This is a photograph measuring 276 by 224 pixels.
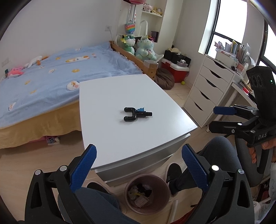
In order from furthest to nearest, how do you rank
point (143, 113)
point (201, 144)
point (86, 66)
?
point (201, 144)
point (86, 66)
point (143, 113)

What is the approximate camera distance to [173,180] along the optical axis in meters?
0.523

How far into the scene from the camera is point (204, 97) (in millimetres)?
903

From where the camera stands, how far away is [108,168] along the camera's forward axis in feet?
0.784

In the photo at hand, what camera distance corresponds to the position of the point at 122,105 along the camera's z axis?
34.2 cm

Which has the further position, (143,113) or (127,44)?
(127,44)

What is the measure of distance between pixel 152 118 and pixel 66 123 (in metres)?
0.509

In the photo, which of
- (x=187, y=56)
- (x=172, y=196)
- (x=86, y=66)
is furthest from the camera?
(x=187, y=56)

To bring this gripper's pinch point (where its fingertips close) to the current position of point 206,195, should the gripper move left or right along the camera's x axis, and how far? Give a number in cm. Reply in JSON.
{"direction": "right", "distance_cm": 4.0}

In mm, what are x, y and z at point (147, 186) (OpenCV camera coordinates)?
(48, 421, 540)

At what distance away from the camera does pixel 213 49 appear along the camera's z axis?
46.05 inches

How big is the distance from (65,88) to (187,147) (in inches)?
24.10

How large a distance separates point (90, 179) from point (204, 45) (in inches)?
86.18

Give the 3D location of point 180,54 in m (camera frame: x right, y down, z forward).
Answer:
(0.668, -1.031, 1.428)

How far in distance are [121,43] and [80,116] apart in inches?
46.12

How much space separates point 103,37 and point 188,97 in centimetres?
138.7

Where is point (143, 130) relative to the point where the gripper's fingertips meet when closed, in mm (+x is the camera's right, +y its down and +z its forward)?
(12, 2, 155)

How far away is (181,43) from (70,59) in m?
1.743

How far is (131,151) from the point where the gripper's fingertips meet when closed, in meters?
0.118

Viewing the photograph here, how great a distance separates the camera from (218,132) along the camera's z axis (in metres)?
0.120

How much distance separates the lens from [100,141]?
24.1 cm

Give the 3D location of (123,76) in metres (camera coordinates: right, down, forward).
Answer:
(-0.076, -0.198, 0.492)

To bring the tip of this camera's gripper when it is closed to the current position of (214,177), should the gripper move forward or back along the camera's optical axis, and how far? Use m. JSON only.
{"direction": "back", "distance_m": 0.078}

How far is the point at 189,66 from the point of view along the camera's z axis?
151.1cm

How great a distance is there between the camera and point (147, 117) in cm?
32.2

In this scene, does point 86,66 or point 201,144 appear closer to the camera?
point 86,66

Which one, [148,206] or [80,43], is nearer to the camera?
[148,206]
